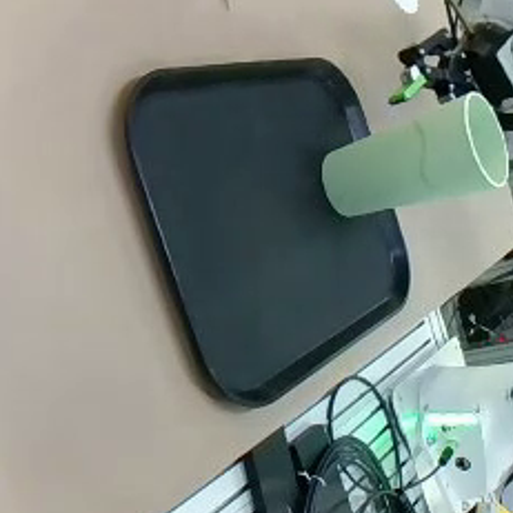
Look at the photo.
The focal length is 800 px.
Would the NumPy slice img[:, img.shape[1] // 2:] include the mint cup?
yes

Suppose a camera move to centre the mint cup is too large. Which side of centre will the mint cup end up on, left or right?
left

